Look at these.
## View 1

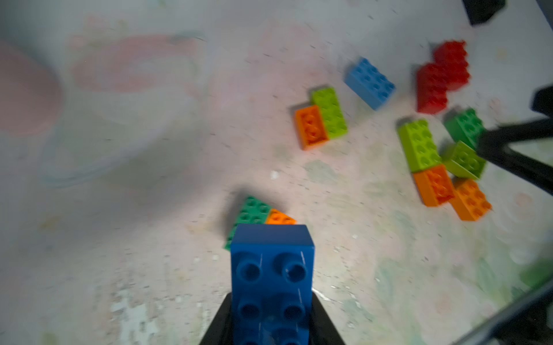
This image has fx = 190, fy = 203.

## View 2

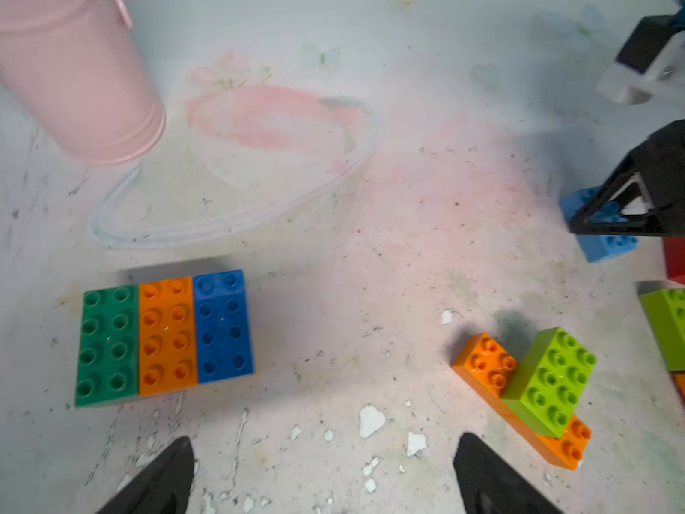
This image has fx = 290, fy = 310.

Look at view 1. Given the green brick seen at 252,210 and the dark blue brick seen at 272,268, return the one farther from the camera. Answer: It would be the green brick.
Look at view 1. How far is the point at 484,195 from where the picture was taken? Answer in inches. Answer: Looks like 10.6 inches.
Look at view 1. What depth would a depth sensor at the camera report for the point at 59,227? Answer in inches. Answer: Roughly 9.6 inches.
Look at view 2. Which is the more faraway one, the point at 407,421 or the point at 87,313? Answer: The point at 407,421, by depth.
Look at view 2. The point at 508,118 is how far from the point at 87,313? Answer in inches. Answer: They're about 16.8 inches apart.
